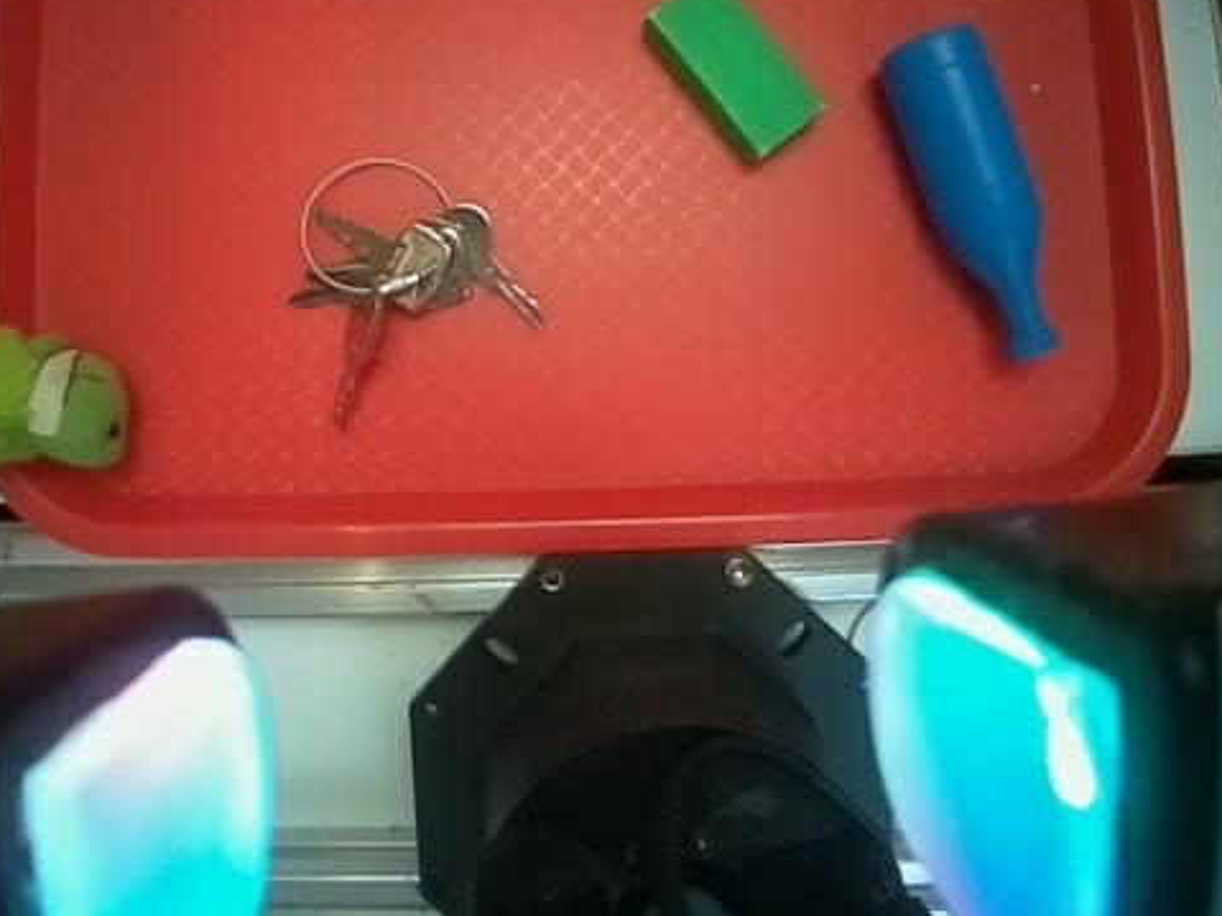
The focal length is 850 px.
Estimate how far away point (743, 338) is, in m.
0.31
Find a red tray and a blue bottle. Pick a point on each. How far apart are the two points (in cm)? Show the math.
Red tray: at (187, 26), depth ≈ 31.0 cm
Blue bottle: at (970, 174), depth ≈ 28.5 cm
Difference across the image ≈ 28.9 cm
Depth difference = 31.0 - 28.5 = 2.5 cm
Total distance = √(difference across the image² + depth difference²) = √(28.9² + 2.5²) = 29.0 cm
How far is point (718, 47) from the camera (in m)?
0.30
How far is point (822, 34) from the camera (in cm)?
31.3
